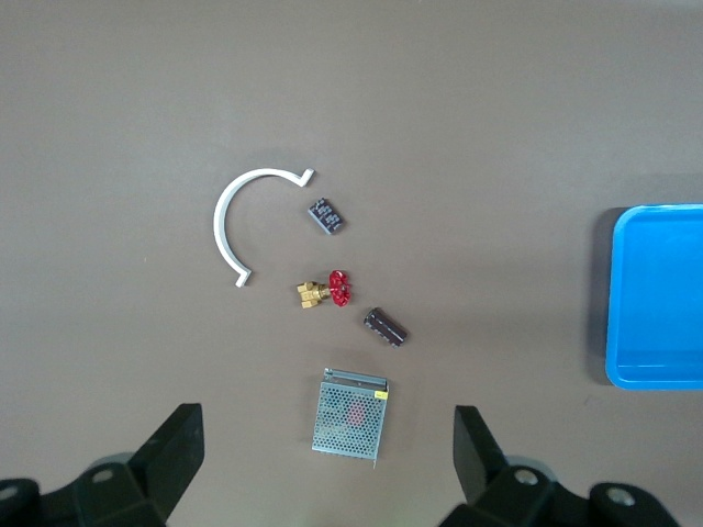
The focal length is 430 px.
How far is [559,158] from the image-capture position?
23.56 inches

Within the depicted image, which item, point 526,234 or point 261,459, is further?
point 261,459

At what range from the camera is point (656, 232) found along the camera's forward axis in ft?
1.98

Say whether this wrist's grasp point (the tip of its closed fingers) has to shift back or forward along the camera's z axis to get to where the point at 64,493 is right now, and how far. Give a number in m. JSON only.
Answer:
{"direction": "back", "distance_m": 0.060}

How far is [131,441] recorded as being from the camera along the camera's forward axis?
688 millimetres

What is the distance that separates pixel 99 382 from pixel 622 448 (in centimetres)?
82.8

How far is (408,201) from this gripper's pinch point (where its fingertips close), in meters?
0.49

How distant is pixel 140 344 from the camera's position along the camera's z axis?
664mm

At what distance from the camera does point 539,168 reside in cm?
60.2

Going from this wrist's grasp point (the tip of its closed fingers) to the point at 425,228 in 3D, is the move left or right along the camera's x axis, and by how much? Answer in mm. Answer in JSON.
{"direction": "right", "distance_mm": 113}

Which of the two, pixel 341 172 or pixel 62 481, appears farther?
pixel 62 481

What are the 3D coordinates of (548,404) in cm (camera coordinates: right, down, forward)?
(29.7, 20.9, 64.8)

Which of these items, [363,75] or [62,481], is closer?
[363,75]

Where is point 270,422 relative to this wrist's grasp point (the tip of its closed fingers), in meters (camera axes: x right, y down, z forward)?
(-0.123, 0.182, 0.509)

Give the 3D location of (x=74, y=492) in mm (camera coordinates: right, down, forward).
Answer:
(-66, 53, 100)

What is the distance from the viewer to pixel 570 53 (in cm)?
57.9

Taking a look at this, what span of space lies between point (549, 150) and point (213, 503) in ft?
2.49

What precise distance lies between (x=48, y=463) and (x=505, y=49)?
95.6 cm

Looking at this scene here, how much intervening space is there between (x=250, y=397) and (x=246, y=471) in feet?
0.42

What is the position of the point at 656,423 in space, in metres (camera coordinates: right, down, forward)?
(0.460, 0.237, 0.645)

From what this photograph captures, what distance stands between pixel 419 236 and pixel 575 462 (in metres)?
0.43

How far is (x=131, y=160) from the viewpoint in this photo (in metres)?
0.63

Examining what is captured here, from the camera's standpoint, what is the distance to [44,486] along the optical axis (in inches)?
27.73

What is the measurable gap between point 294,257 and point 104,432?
0.43 metres

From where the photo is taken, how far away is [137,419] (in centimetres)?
68.2
